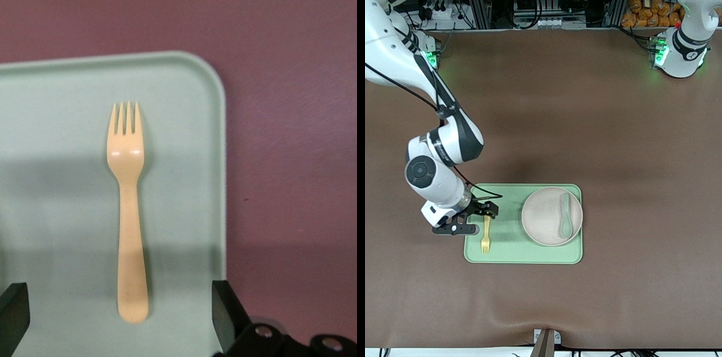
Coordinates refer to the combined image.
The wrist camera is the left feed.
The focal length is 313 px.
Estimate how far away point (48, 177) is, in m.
0.23
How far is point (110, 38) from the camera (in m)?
0.22
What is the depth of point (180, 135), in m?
0.21
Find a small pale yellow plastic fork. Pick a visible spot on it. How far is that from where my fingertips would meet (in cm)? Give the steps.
Where the fingertips would meet: at (120, 286), depth ≈ 16.4 cm
Small pale yellow plastic fork: at (129, 213), depth ≈ 21.8 cm
Ahead = object depth - fingertip depth = 21.8 - 16.4 = 5.4 cm
Right of the fingertips ≈ 0.2 cm
Down from the fingertips ≈ -3.2 cm
Distance = sqrt(ahead^2 + right^2 + down^2) = sqrt(5.4^2 + 0.2^2 + (-3.2)^2) = 6.3 cm
